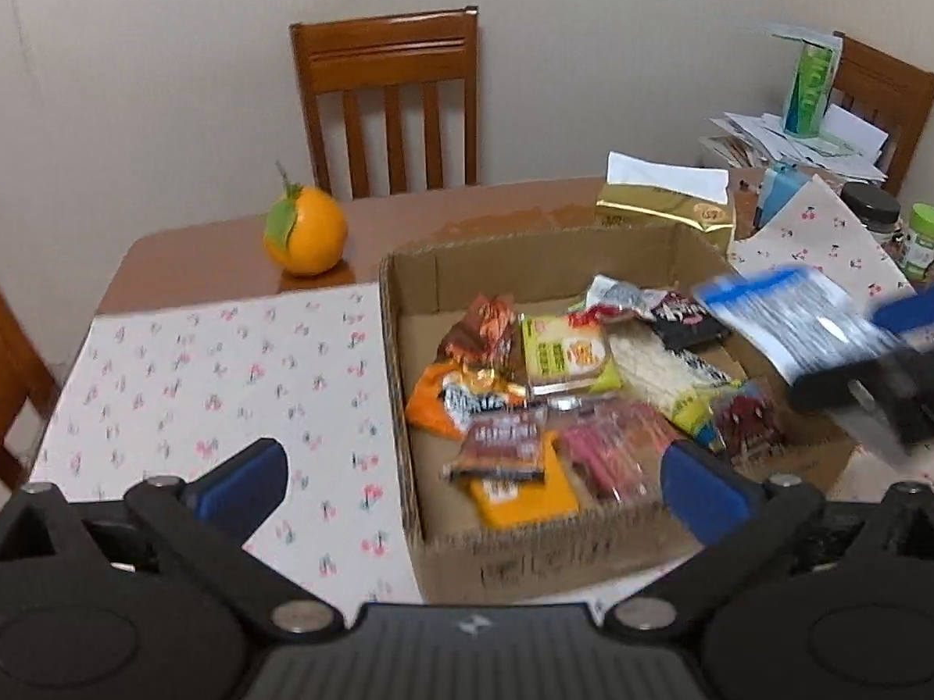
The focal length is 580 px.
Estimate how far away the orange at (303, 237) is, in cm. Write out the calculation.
Physical span ≈ 8.2 cm
Edge pixels: (292, 274), (319, 189)
Span in the image = √((319 − 292)² + (274 − 189)²) = 89 px
Depth = focal length × physical span ÷ span in the image = 580 × 8.2 ÷ 89 = 53.4 cm
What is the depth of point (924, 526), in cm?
7.1
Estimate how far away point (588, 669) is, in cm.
5.1
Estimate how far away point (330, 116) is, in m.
1.163
